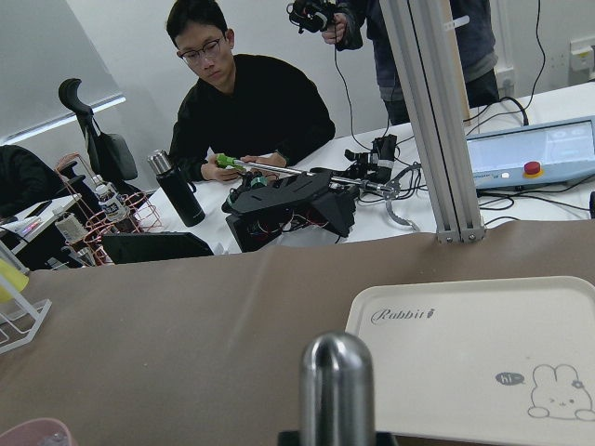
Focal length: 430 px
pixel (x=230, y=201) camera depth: 1.15 m
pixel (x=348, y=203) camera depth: 0.98 m
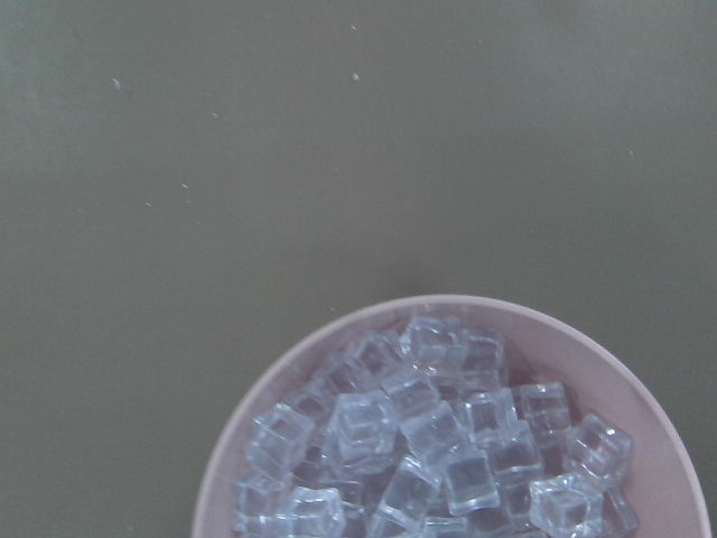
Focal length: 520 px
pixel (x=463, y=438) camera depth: 0.24 m
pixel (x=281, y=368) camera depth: 0.22 m
